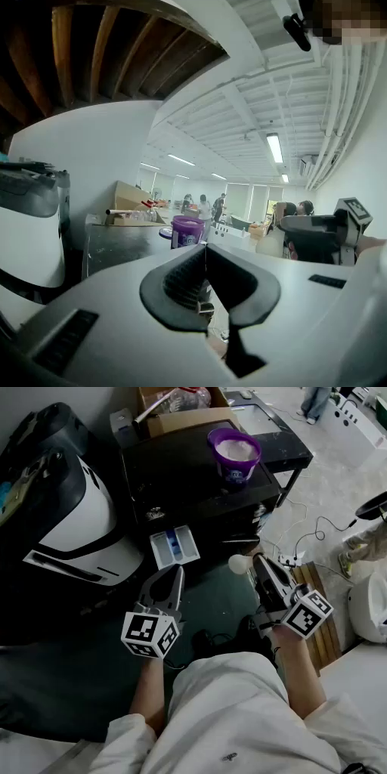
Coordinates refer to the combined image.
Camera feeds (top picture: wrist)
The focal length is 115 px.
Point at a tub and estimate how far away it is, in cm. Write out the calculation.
Location: (188, 232)
Edge pixels: (172, 232), (202, 232)
Span in pixels = 202 - 172 = 30 px
True span ≈ 13.8 cm
Distance = focal length × true span / span in pixels = 115 × 13.8 / 30 = 52.9 cm
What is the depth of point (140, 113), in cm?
138.2
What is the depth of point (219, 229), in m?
3.33
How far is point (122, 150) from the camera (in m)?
1.32
